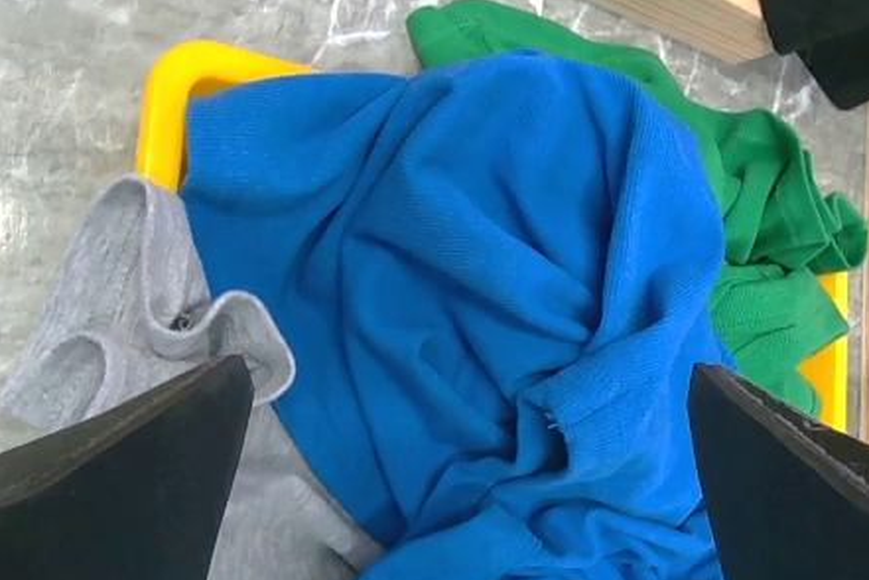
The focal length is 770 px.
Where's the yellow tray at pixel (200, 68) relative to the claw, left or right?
left
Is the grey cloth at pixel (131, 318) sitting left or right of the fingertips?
left
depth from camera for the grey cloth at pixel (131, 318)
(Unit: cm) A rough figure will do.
roughly 21 centimetres
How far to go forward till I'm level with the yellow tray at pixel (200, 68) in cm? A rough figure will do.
roughly 12 centimetres
